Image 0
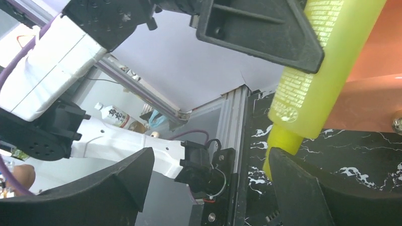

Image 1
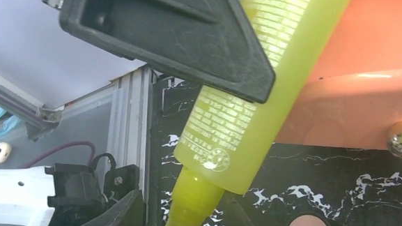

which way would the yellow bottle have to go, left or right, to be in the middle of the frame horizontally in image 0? left
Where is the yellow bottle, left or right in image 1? right
